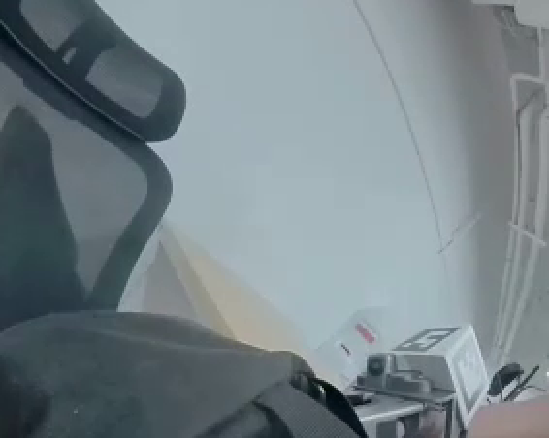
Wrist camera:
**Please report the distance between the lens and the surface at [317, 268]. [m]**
About 1.85 m.

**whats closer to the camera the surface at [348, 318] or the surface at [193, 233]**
the surface at [193, 233]

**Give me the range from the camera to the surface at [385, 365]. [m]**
Somewhere near 0.23 m.

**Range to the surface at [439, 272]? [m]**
I'd say 2.63 m.

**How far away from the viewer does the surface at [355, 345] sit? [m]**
Close to 2.07 m.

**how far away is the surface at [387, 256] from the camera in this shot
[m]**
2.16 m from the camera.

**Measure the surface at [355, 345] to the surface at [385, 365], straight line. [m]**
About 2.09 m.

